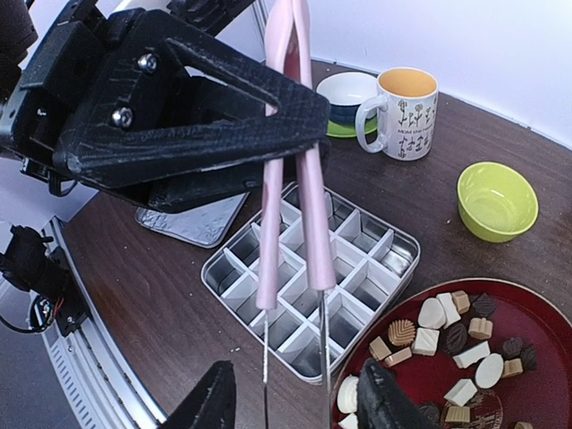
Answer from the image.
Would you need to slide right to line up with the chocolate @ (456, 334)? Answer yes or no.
yes
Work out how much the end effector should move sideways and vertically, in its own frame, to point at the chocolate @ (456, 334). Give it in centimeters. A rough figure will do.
right 17, then down 13
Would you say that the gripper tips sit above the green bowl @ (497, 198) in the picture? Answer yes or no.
no
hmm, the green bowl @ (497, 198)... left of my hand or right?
right
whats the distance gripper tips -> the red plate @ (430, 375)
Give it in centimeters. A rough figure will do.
25
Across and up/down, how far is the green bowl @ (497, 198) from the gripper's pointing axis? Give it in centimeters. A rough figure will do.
right 28, then down 4
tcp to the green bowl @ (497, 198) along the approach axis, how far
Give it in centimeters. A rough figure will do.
27
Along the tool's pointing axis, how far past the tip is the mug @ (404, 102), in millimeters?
317
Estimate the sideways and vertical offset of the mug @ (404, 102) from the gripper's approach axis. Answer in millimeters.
right 143, then up 75
